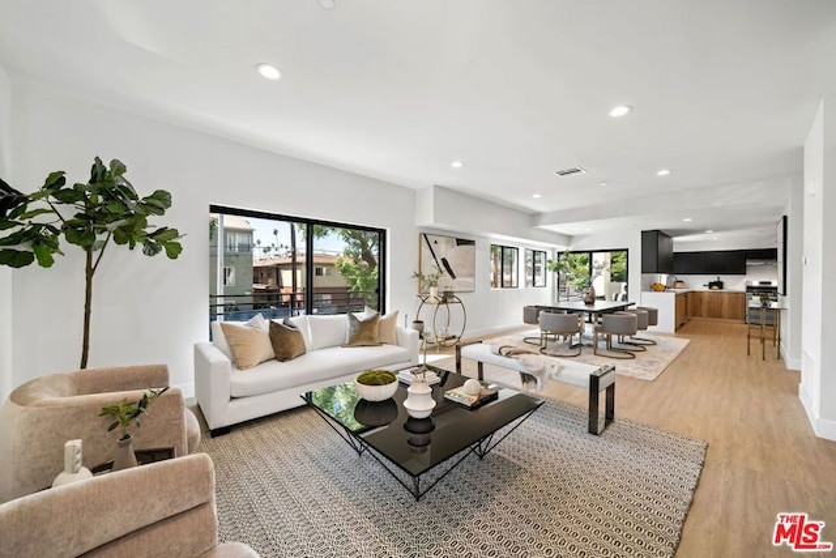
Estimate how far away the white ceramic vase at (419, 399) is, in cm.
206.1
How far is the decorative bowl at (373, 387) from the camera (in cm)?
232.0
